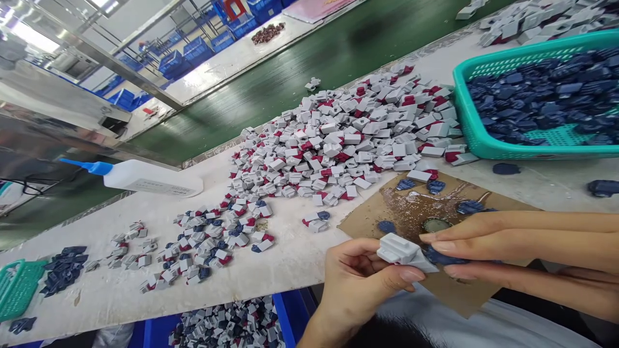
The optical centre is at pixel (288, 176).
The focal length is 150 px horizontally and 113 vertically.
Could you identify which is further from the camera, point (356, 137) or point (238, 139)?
point (238, 139)

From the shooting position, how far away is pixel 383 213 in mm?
221

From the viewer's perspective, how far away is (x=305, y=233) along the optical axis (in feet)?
0.825

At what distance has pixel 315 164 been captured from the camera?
25.5cm

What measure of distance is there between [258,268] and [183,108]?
0.822 meters

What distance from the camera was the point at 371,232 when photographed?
0.216m

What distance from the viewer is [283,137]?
295 millimetres

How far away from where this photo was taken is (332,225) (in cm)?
24.1

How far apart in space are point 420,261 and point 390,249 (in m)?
0.020

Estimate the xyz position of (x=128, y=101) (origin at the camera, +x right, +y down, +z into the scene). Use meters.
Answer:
(-1.842, -1.154, 1.765)

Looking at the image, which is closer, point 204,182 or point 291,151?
point 291,151

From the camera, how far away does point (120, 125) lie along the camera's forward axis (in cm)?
93.9

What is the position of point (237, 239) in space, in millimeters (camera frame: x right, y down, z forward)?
(-89, 148, 268)

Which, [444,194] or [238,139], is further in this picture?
[238,139]

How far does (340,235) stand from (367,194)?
9.3 centimetres

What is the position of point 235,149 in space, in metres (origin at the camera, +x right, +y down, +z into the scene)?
(-0.140, -0.096, 0.407)

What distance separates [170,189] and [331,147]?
1.135ft

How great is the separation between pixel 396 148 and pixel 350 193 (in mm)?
109

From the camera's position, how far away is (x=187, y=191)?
1.176 feet

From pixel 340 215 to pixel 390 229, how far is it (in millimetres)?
67

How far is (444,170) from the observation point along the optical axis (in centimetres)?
21.9
